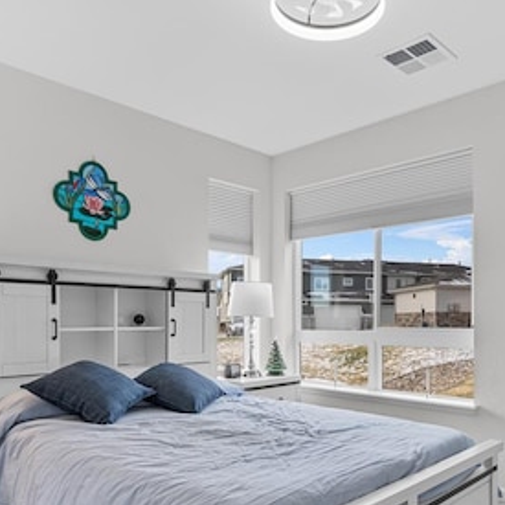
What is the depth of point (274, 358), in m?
4.426
